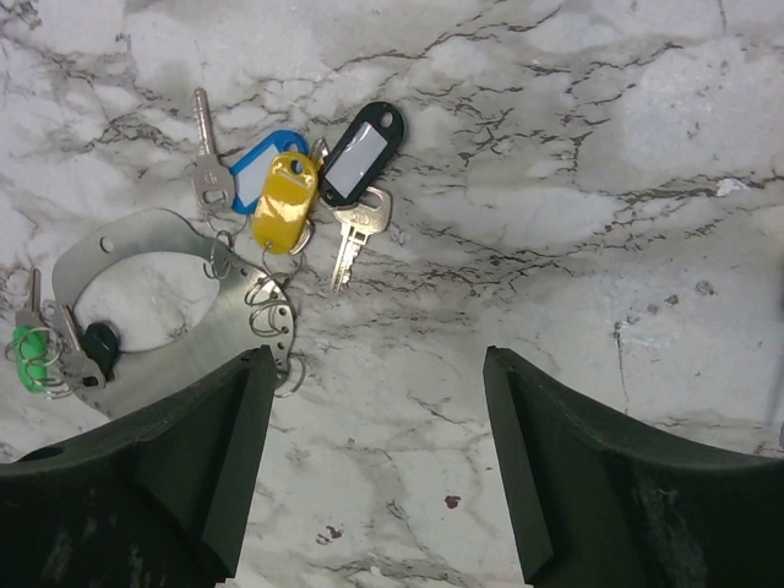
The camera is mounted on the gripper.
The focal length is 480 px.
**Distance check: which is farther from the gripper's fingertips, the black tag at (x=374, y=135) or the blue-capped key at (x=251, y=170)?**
blue-capped key

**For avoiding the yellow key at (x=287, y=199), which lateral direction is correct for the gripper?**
right

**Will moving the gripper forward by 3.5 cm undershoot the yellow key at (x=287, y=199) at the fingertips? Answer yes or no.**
yes

